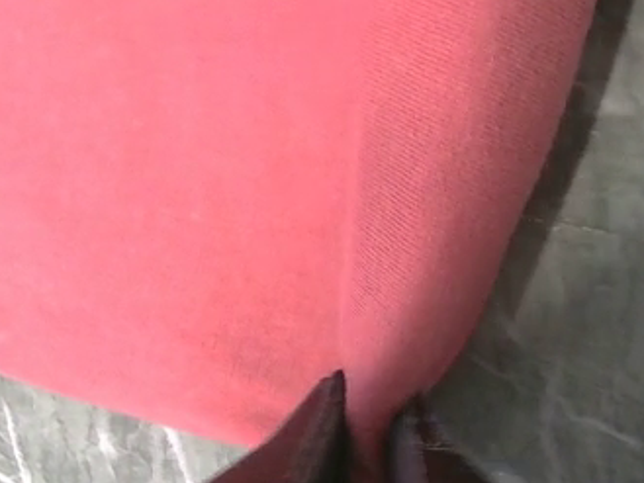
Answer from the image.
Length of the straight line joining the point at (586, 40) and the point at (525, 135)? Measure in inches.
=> 0.8 inches
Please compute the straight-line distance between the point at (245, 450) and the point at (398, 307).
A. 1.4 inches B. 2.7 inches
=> B
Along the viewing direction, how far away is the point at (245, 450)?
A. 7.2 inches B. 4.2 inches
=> A
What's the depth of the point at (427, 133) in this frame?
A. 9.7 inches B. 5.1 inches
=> B
